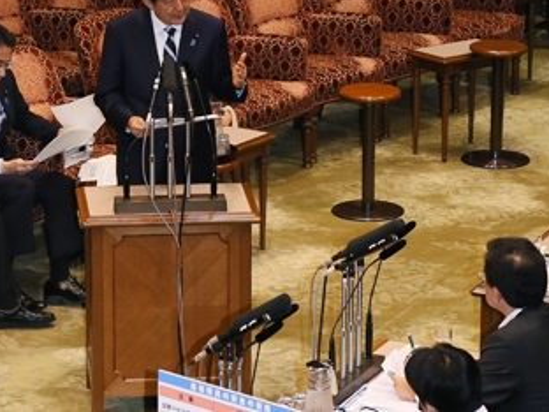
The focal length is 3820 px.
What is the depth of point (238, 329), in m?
9.906
